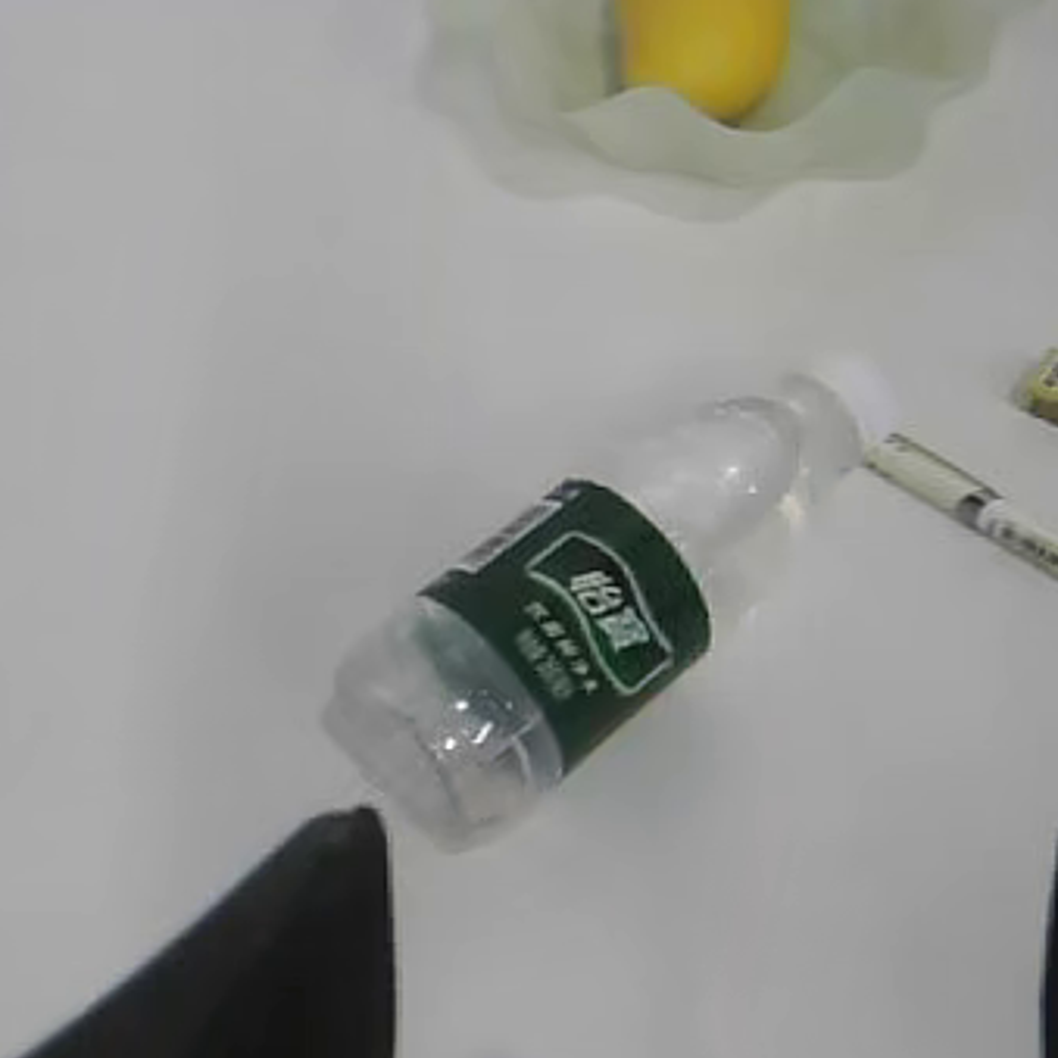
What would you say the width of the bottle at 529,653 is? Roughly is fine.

56mm

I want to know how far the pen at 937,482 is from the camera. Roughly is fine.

459mm

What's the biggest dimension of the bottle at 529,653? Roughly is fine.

183mm

